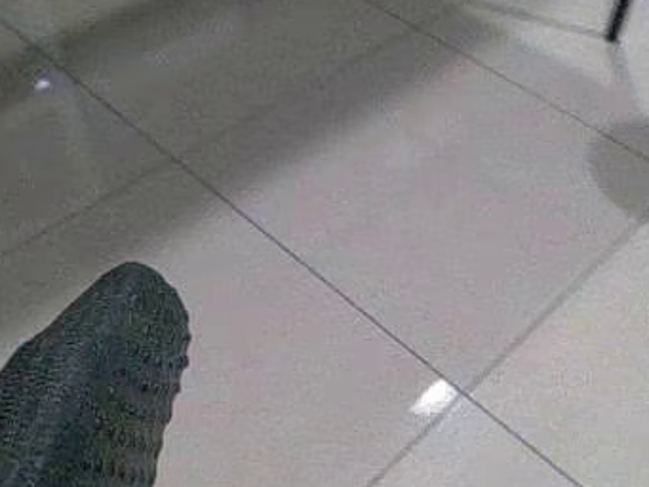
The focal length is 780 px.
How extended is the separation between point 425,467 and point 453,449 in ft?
0.127

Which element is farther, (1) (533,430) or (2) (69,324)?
(1) (533,430)

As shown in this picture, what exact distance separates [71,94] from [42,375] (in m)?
1.193

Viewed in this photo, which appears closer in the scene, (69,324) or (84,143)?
(69,324)

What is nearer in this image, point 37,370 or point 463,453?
point 37,370

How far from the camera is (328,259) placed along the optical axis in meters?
0.998

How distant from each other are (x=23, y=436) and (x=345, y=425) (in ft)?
2.663

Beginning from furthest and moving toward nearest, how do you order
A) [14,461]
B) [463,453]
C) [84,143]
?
[84,143]
[463,453]
[14,461]

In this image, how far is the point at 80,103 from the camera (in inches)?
46.20

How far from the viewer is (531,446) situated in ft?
2.766

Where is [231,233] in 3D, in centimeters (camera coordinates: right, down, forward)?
(-12.2, -1.3, 102.1)

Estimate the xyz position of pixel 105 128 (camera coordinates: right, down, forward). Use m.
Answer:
(-0.319, -0.167, 1.141)

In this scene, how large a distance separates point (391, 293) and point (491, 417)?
199 millimetres

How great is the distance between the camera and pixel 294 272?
0.983 m

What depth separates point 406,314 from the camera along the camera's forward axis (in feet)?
3.112

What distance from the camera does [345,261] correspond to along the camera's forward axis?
0.997 meters

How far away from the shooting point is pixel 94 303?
0.086 meters

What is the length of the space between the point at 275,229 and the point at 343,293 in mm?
135

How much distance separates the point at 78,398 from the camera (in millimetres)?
70

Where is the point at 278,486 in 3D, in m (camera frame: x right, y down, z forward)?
(-0.048, 0.254, 0.808)

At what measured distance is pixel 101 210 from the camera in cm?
103.7

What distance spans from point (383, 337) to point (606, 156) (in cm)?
47.9

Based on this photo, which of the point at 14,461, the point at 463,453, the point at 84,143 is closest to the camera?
the point at 14,461
